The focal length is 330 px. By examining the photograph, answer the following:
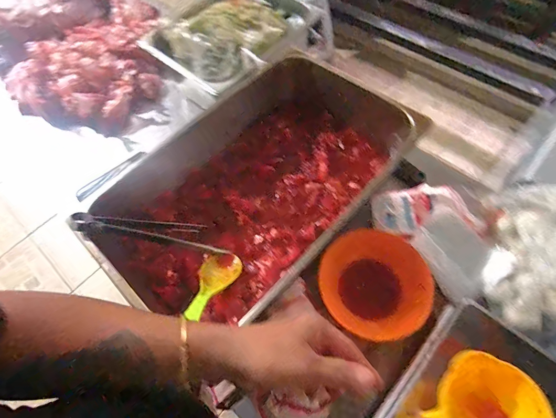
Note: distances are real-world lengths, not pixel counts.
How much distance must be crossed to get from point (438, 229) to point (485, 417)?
304 mm

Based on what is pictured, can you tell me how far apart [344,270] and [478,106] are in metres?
1.612

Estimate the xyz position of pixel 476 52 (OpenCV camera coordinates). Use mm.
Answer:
(1019, -806, 1711)

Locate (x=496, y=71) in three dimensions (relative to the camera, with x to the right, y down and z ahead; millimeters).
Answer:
(1092, -684, 1657)

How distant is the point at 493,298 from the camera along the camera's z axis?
51.6 centimetres

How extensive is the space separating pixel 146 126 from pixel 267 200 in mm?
375

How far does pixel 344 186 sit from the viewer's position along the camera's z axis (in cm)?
62.3

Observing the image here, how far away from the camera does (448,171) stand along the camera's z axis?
678 millimetres

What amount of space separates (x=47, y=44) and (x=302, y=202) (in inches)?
29.65

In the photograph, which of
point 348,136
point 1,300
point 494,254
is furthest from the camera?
point 348,136

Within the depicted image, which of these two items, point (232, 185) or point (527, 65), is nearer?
point (232, 185)

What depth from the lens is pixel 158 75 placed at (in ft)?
2.744

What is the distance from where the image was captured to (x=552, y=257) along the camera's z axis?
50.2 cm

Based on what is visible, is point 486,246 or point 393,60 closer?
point 486,246

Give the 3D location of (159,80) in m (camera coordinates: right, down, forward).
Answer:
(-0.298, -0.322, 0.835)

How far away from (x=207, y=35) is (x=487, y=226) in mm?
622

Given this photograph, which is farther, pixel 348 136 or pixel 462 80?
pixel 462 80

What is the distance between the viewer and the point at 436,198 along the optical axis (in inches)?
24.12

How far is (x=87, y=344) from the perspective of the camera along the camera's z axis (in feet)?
0.962

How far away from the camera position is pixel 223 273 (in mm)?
532

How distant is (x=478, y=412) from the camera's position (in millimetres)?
349

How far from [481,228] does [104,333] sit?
0.578 meters

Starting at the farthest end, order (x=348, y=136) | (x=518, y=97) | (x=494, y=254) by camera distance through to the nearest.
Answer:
(x=518, y=97) → (x=348, y=136) → (x=494, y=254)
